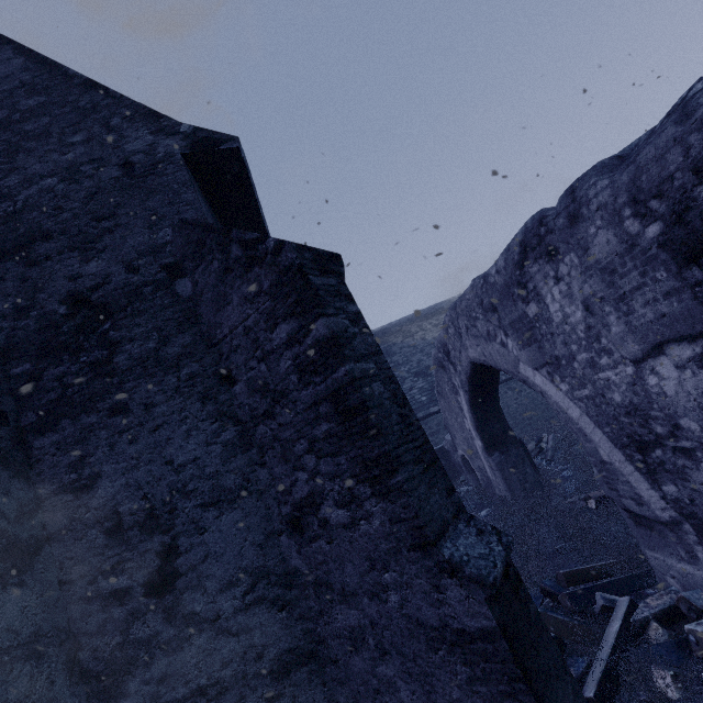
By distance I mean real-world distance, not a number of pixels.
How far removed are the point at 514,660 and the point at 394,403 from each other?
1.77 meters

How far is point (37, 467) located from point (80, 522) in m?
0.69

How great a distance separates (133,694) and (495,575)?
10.4 ft

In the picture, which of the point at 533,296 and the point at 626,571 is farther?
the point at 626,571

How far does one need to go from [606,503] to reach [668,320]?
5.00 m

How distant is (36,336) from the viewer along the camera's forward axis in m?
3.67

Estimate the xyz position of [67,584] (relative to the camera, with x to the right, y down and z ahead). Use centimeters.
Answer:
(-253, 208, 313)

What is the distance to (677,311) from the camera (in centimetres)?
261

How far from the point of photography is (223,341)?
11.7 ft

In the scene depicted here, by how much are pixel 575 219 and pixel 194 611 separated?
489 centimetres

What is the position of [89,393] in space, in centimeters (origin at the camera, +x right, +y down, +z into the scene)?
(-263, 43, 354)

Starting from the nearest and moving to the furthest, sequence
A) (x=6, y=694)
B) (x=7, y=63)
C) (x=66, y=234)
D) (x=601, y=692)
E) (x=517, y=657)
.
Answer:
(x=517, y=657)
(x=6, y=694)
(x=601, y=692)
(x=66, y=234)
(x=7, y=63)

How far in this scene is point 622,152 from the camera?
2945 mm

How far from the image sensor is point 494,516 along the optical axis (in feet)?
28.1

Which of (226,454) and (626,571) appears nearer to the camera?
(226,454)

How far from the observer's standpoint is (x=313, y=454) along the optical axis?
298cm

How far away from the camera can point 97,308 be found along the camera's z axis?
12.3ft

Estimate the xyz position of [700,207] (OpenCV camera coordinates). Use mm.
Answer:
(2180, -903, 2197)

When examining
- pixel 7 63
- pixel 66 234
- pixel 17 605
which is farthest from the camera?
pixel 7 63

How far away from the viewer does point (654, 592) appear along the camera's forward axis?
4277mm

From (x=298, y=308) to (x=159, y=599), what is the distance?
9.35 ft

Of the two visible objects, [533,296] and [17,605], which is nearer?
[17,605]

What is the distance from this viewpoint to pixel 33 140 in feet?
14.0
